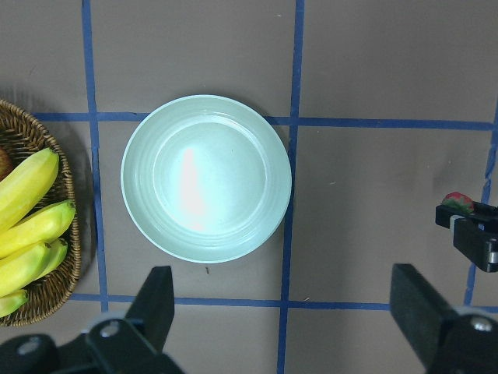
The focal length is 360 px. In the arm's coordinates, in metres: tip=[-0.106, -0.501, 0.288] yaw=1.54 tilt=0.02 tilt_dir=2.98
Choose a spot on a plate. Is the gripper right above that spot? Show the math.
Plate: at (206, 167)
Going straight down, the gripper lands at: (269, 175)
Offset right in the picture ≈ -0.075 m
Offset up in the picture ≈ 0.010 m
Picture right, in the arm's axes = (cos(yaw), sin(yaw)) = (cos(1.54), sin(1.54)) = (0.031, 1.000)
Picture up, in the arm's axes = (-sin(yaw), cos(yaw)) = (-1.000, 0.031)
Move = offset right × picture right + offset up × picture up = -0.075 × (0.031, 1.000) + 0.010 × (-1.000, 0.031) = (-0.012, -0.075) m
Target = tip + move = (-0.106, -0.501) + (-0.012, -0.075) = (-0.118, -0.576) m
Length of the move = √((-0.012)² + (-0.075)²) = 0.076 m
Lined up (within 0.02 m)? 0.076 ≥ 0.02, so no
